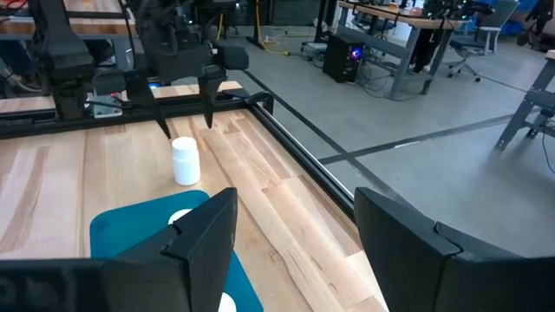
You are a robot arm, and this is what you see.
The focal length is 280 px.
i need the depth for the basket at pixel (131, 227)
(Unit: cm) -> 32.6 cm
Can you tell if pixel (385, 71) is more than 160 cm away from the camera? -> yes
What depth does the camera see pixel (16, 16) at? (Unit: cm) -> 118.5 cm
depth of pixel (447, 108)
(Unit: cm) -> 324.5 cm
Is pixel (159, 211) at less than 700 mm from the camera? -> yes
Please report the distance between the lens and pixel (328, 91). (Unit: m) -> 3.310 m
